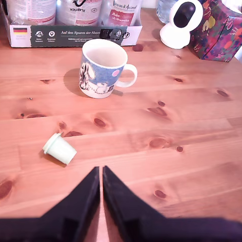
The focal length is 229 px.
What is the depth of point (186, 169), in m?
0.38
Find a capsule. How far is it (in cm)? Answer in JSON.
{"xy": [59, 148], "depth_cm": 33.0}
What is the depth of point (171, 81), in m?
0.53
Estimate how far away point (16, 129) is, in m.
0.36
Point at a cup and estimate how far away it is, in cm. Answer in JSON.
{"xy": [103, 68], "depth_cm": 38.1}
